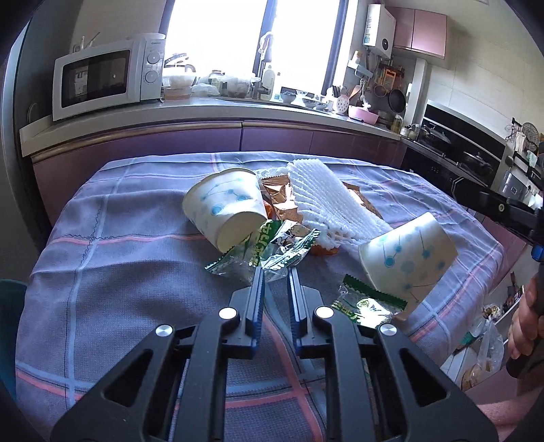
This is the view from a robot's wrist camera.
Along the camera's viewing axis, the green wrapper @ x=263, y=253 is 13.6 cm out.
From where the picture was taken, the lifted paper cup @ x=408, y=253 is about 15.0 cm away.
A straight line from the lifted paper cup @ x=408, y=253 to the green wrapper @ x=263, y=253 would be 12.2 cm long.
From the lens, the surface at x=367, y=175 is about 46.9 cm away.
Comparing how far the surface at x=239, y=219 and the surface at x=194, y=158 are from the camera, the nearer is the surface at x=239, y=219.
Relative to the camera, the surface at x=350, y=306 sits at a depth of 14.2 cm.
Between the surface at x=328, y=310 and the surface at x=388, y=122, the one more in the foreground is the surface at x=328, y=310.
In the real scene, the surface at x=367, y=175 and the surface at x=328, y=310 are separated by 46.7 cm, point to point.
